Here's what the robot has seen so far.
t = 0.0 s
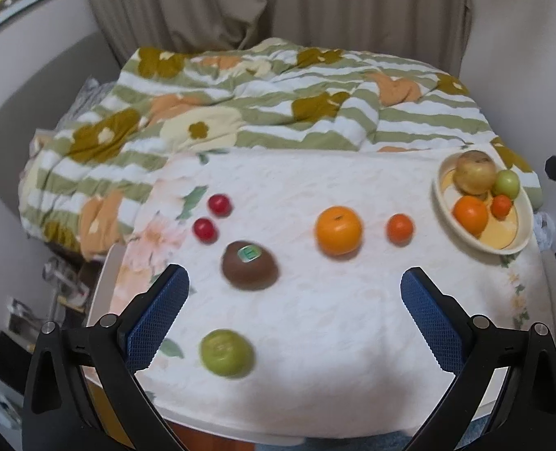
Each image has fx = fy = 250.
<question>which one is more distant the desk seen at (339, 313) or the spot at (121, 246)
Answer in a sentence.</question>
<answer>The spot at (121, 246) is deeper.</answer>
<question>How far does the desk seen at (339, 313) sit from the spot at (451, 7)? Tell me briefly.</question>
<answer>About 156.2cm.</answer>
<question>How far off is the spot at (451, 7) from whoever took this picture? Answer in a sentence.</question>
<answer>I'd estimate 70.8cm.</answer>
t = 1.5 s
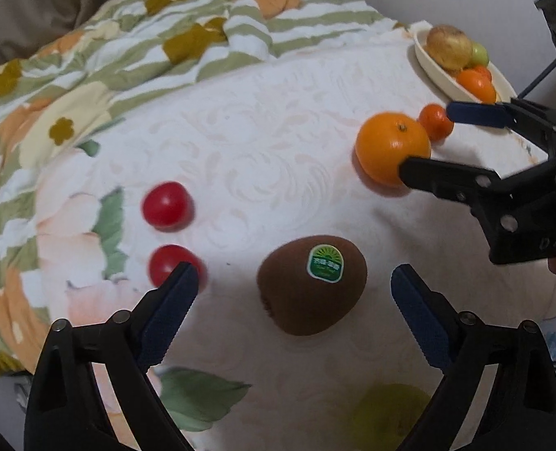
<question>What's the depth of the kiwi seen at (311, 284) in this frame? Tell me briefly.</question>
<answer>Looks like 11.8cm.</answer>
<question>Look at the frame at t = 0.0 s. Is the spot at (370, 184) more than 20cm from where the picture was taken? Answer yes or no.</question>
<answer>yes</answer>
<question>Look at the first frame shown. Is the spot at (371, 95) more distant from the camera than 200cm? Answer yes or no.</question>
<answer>no</answer>
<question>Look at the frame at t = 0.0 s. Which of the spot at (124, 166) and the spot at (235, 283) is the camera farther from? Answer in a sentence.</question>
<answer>The spot at (124, 166) is more distant.</answer>
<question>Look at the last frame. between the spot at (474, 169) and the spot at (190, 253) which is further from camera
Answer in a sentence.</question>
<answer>The spot at (190, 253) is the more distant one.</answer>
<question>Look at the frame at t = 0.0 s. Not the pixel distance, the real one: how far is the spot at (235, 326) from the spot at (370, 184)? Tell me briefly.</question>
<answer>Somewhere around 27.4cm.</answer>
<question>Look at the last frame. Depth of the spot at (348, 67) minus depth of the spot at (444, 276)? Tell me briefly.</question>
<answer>Close to 7.1cm.</answer>
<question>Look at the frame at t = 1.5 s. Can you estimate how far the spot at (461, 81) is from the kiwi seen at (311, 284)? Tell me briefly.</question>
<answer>Around 29.4cm, point to point.</answer>
